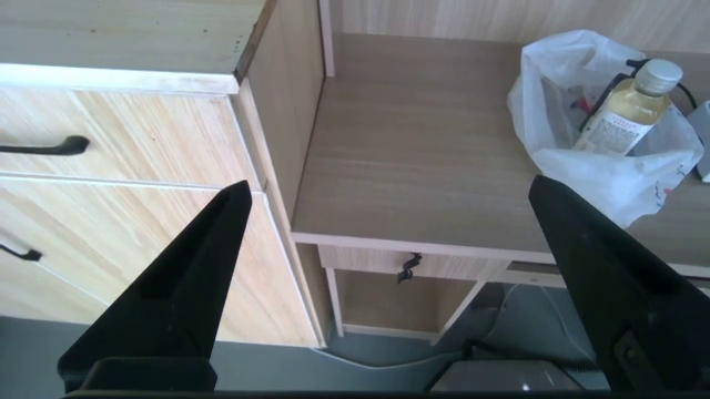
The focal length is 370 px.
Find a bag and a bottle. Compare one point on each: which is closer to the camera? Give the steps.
Bag: pixel (572, 61), depth ~ 59.3 cm
Bottle: pixel (637, 103), depth ~ 43.9 cm
Depths: 43.9 < 59.3
Closer to the camera: bottle
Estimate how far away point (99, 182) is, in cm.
41.4
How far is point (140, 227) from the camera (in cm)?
49.7
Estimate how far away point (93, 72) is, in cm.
28.5
